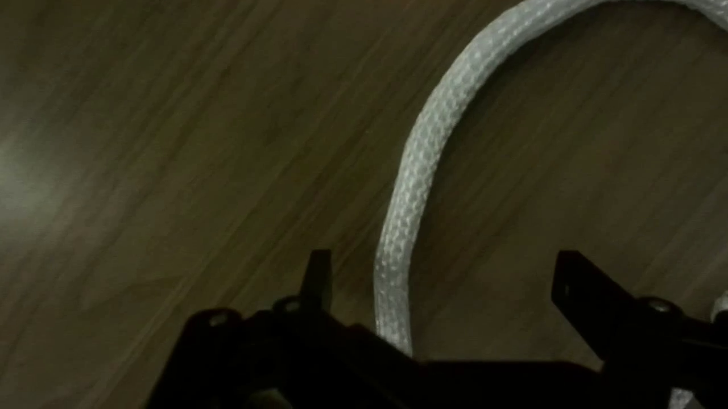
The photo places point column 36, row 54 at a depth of 149 mm.
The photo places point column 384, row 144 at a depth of 167 mm.
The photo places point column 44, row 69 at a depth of 150 mm.
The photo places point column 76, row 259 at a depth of 163 mm.
